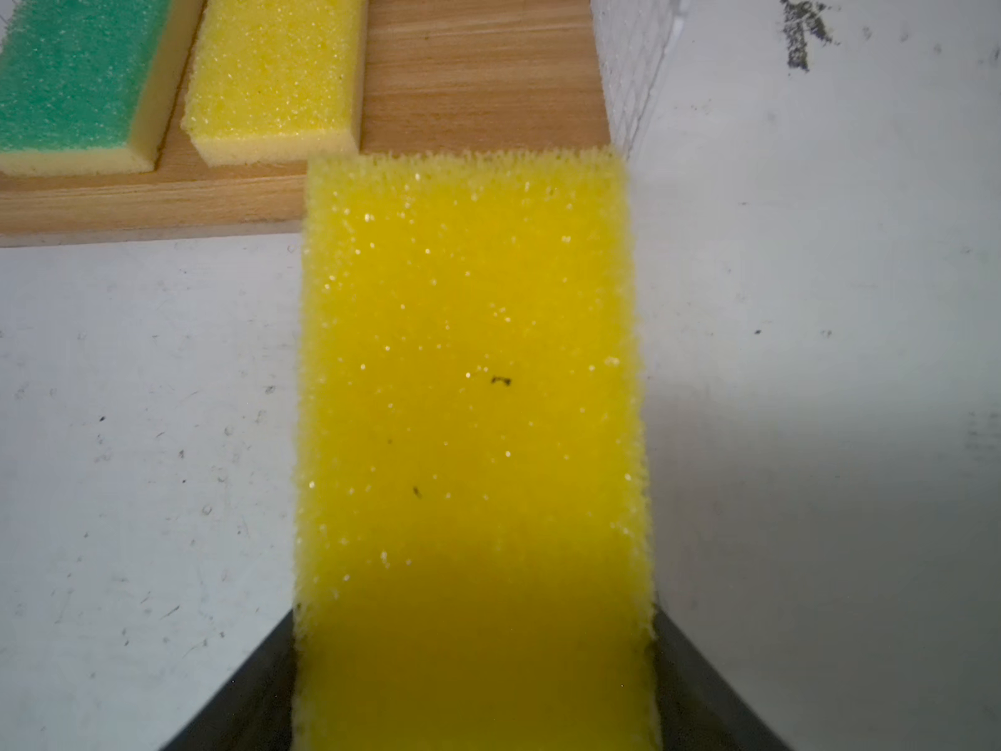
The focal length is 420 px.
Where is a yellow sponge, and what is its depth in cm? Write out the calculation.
Pixel: (279, 53)
Edges: (189, 82), (362, 82)
Apparent size = 362 - 189 = 173 px
Physical size: about 7.3 cm
Distance = focal length * physical size / apparent size = 420 * 7.3 / 173 = 17.7 cm
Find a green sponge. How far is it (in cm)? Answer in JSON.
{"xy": [79, 87], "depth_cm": 18.2}
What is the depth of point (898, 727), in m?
0.136
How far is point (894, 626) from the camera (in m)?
0.144
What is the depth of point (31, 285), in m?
0.196
